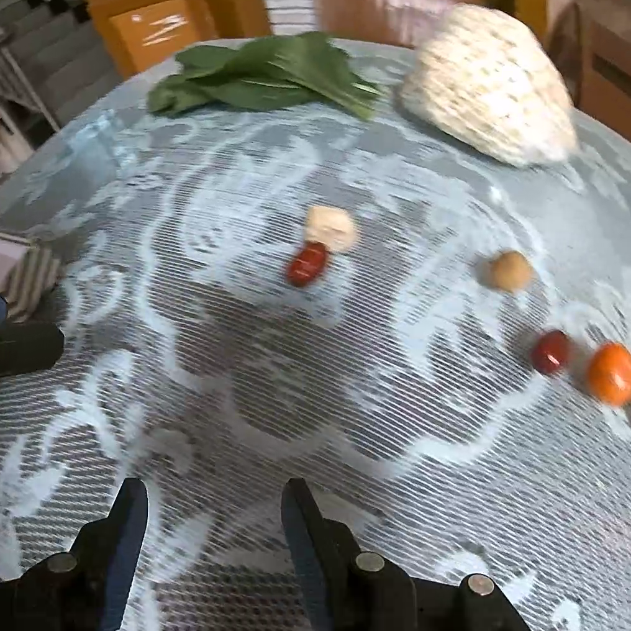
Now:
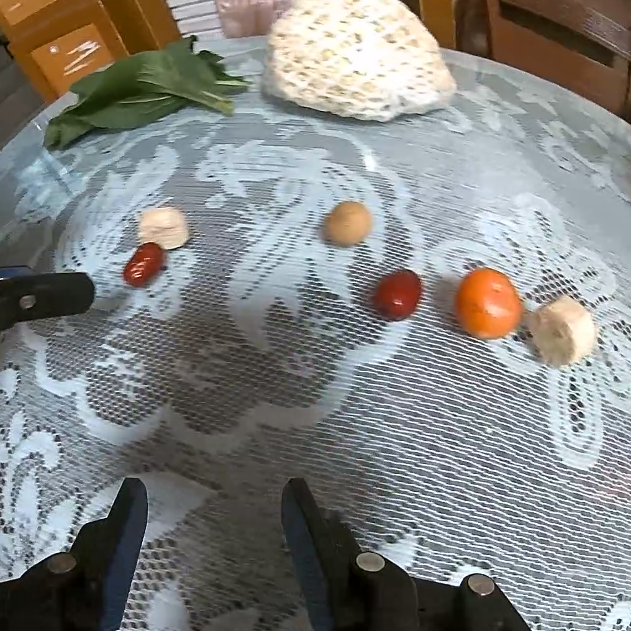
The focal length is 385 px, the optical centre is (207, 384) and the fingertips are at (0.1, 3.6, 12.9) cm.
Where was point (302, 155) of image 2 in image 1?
[446, 183]
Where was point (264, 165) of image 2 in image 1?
[411, 184]
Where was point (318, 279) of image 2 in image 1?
[474, 317]
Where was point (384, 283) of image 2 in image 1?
[541, 339]
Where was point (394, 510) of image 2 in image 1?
[524, 548]
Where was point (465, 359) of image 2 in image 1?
[585, 418]
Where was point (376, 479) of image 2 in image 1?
[514, 518]
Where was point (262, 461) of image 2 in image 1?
[424, 493]
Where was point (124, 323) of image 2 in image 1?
[277, 323]
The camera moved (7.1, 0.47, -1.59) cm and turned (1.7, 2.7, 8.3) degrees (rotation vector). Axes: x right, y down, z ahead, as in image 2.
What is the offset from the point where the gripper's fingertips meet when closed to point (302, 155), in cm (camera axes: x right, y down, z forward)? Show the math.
Match in image 1: (446, 183)
Lens distortion: too large to triangulate
Depth by eye ≈ 23.3 cm
Right of the camera ≈ 6.8 cm
Down from the camera ≈ -16.4 cm
Offset = (right, down, depth) − fingertips = (6.8, -16.4, 23.3) − (0.1, 3.6, 12.9) = (6.7, -20.0, 10.4) cm
Between the fingers? no
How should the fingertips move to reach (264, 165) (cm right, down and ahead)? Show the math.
Match in image 1: (411, 184)
Lens distortion: too large to triangulate
Depth by eye ≈ 23.9 cm
Right of the camera ≈ 4.0 cm
Down from the camera ≈ -15.6 cm
Offset = (right, down, depth) − fingertips = (4.0, -15.6, 23.9) − (0.1, 3.6, 12.9) = (3.9, -19.2, 11.0) cm
Between the fingers? no
